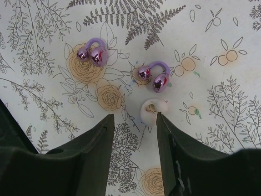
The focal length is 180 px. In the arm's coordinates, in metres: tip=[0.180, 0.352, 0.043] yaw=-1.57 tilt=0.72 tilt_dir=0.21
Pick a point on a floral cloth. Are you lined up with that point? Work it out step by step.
Floral cloth: pixel (227, 38)
Spot straight below the gripper: (141, 109)
Offset right in the image ≈ 0.075 m
Offset up in the image ≈ 0.066 m
Image right, in the arm's axes = (cos(yaw), sin(yaw)) = (cos(-1.57), sin(-1.57)) = (0.001, -1.000)
Image up, in the arm's axes = (-sin(yaw), cos(yaw)) = (1.000, 0.001)
Move = offset right × image right + offset up × image up = 0.075 × (0.001, -1.000) + 0.066 × (1.000, 0.001) = (0.066, -0.075) m
Goal = tip + move = (0.180, 0.352) + (0.066, -0.075) = (0.246, 0.277) m
Length of the move = √(0.066² + (-0.075)²) = 0.100 m
Lined up (within 0.02 m)? 0.100 ≥ 0.02, so no
